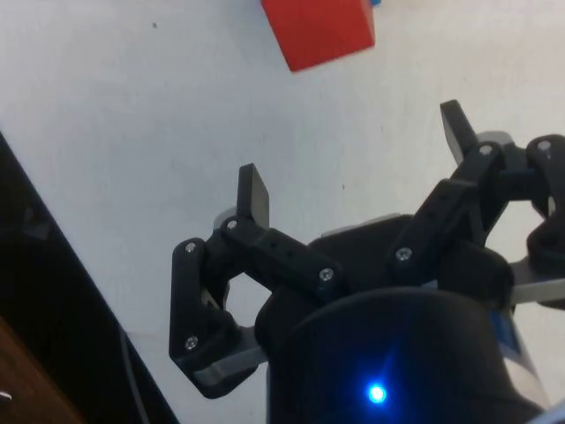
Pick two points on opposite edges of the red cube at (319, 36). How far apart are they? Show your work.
Real span ~ 5.1 cm
Endpoints: (274, 36), (374, 36)
Span in the image = 374 - 274 = 100 px
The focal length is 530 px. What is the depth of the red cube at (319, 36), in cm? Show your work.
Depth = focal length * real span / span in the image = 530 * 5.1 / 100 = 27.0 cm
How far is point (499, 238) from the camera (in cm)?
51.1
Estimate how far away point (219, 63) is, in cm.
40.8
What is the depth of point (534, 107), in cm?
41.1
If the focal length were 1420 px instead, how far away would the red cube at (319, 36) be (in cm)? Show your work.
Depth = focal length * real span / span in the image = 1420 * 5.1 / 100 = 72.4 cm
